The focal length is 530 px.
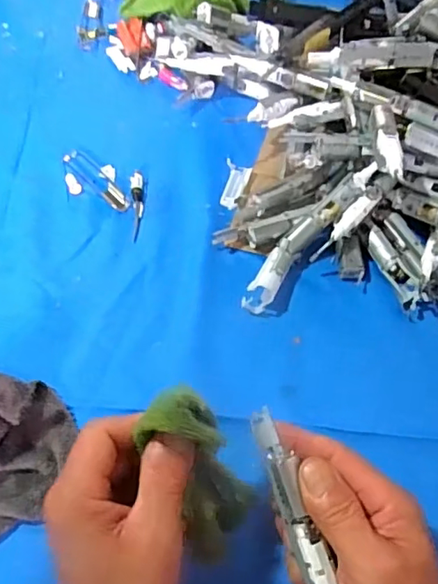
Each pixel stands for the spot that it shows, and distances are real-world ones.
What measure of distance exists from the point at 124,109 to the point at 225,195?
0.522 feet

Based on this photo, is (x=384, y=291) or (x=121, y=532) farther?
(x=384, y=291)

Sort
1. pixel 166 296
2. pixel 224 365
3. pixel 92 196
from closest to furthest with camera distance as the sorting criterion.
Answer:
pixel 224 365
pixel 166 296
pixel 92 196

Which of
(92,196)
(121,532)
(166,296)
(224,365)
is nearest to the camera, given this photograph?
(121,532)

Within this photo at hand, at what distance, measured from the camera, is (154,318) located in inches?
16.78

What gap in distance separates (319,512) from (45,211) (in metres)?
0.356

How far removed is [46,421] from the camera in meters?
0.375

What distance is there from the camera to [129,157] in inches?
20.68

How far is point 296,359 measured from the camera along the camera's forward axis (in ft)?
1.319

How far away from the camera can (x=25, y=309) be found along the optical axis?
1.403ft

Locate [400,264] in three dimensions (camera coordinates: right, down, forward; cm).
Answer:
(14.4, -2.0, 43.6)

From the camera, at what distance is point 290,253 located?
44.4cm

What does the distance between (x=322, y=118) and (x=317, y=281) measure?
6.33 inches

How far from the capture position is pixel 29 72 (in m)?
0.594

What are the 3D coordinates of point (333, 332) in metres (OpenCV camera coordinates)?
(0.089, 0.033, 0.418)

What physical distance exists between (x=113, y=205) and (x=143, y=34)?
0.756ft

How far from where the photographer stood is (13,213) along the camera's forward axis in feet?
1.589

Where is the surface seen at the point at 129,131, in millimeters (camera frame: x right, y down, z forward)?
(-88, -155, 548)

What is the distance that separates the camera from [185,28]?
0.554 m

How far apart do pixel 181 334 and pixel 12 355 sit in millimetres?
132

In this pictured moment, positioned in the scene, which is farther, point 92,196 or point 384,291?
point 92,196

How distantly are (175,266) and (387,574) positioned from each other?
0.289 m

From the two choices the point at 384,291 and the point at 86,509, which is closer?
the point at 86,509
